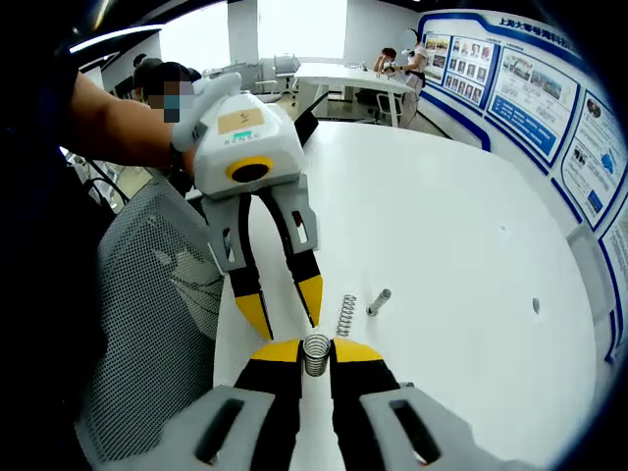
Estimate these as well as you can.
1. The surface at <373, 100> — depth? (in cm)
Approximately 187.1 cm.
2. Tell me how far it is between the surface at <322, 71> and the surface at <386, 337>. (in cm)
Approximately 257.3 cm.
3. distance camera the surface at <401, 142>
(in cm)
Approximately 55.2 cm.
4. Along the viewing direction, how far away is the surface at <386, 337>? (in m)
Approximately 0.232 m.
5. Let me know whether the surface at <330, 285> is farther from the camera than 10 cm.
Yes.
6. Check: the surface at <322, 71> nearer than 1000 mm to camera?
No.
